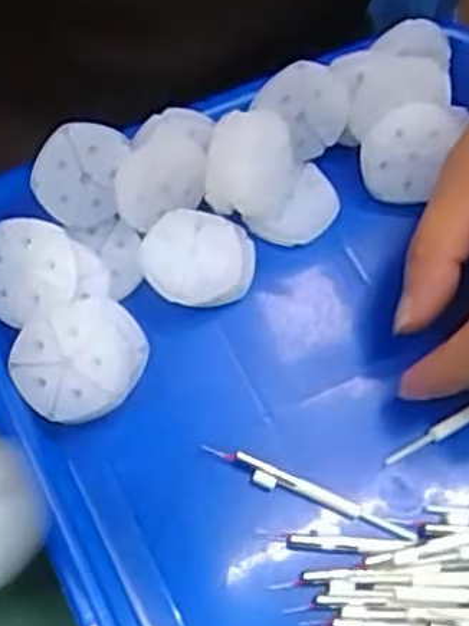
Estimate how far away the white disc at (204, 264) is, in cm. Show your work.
Edge pixels: (138, 258), (256, 258)
Actual size ~ 4.4 cm
Size in the image = 256 - 138 = 118 px
Focal length ~ 840 px
Distance = focal length * actual size / size in the image = 840 * 4.4 / 118 = 31.3 cm
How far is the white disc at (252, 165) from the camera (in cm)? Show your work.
Edge pixels: (252, 109), (252, 220)
Actual size ~ 4.1 cm
Size in the image = 220 - 109 = 111 px
Distance = focal length * actual size / size in the image = 840 * 4.1 / 111 = 31.0 cm
